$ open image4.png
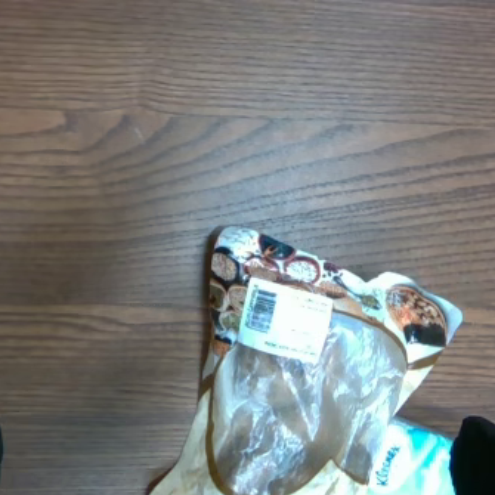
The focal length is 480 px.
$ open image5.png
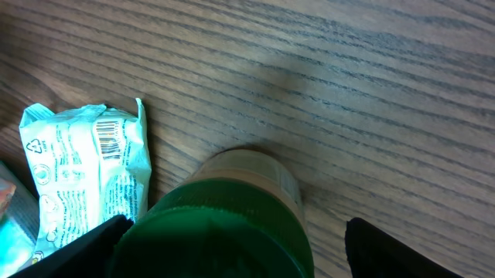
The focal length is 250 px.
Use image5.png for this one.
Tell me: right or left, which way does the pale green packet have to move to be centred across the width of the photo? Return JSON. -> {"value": "right"}
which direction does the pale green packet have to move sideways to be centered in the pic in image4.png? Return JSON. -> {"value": "left"}
